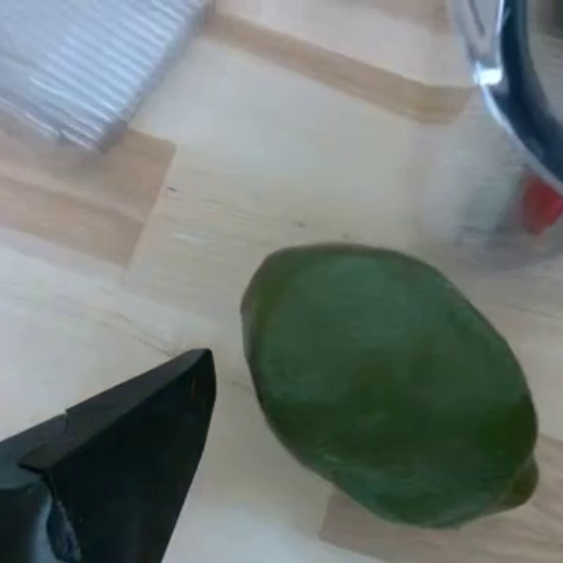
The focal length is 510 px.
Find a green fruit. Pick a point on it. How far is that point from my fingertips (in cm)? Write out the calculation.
Where the fingertips would meet: pixel (404, 375), depth ≈ 11.0 cm
Green fruit: pixel (390, 383), depth ≈ 10.0 cm
Forward = object depth − fingertip depth = 10.0 − 11.0 = -1.0 cm
Right of the fingertips ≈ -0.4 cm
Down from the fingertips ≈ 0.0 cm
Straight-line distance = √(forward² + right² + down²) = √((-1.0)² + (-0.4)² + 0.0²) = 1.1 cm
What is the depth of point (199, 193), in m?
0.147
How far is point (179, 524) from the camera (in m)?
0.135
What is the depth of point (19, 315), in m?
0.138
